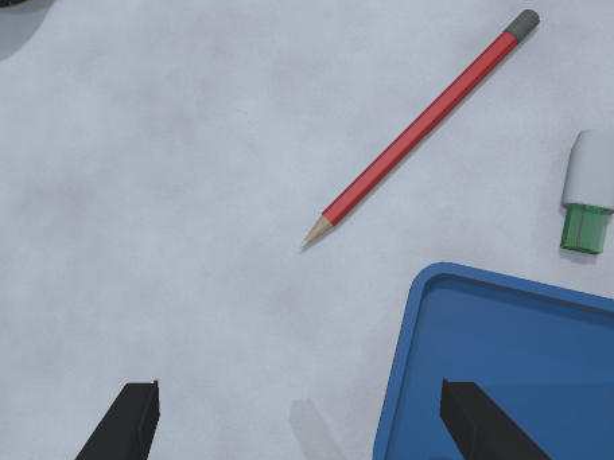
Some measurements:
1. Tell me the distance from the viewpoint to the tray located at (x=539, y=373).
19 cm
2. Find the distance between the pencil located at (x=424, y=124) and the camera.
21 cm
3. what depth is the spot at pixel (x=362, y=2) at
23 cm
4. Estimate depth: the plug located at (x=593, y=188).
19 cm
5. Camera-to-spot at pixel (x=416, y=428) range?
20 cm
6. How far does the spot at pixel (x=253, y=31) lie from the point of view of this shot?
24 cm
